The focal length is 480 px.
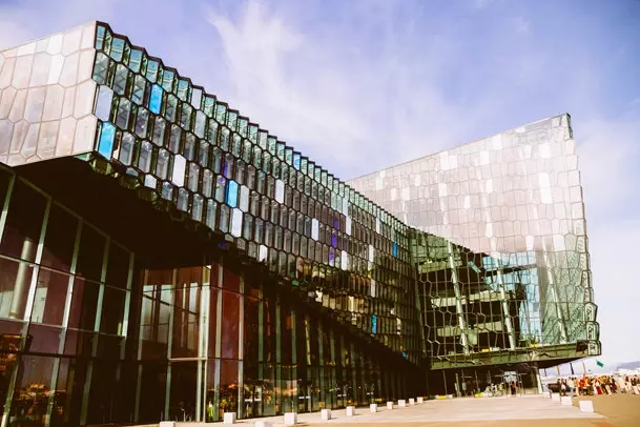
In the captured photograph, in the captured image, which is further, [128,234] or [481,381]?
[481,381]

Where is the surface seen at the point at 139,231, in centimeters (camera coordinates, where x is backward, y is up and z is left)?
(-2823, -108, 1055)

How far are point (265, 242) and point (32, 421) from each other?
1650cm

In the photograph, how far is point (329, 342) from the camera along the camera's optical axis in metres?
40.2

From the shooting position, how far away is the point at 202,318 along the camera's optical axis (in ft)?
91.7

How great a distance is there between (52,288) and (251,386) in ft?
42.4

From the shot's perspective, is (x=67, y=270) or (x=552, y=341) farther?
(x=552, y=341)

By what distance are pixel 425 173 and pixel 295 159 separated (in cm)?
2888

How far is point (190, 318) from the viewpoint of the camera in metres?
28.2

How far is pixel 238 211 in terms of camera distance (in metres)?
30.9

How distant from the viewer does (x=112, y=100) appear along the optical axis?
2206 centimetres

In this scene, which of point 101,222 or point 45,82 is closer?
point 45,82

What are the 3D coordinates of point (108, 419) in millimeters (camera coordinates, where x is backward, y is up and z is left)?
(-25435, -10818, 11120)

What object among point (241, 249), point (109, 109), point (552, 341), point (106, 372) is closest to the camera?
point (109, 109)

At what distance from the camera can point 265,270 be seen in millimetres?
32598

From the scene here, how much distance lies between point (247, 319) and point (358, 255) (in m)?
18.9

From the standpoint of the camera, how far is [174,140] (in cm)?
2634

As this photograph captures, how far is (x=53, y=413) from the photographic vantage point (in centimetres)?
2221

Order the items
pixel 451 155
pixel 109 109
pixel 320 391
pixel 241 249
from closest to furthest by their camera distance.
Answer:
pixel 109 109, pixel 241 249, pixel 320 391, pixel 451 155

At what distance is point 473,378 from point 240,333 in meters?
38.7

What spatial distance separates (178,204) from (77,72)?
791 centimetres

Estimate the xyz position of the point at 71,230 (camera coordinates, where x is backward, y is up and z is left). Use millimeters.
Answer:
(-24659, -885, 12631)

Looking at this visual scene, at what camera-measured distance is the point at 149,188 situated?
23802 millimetres
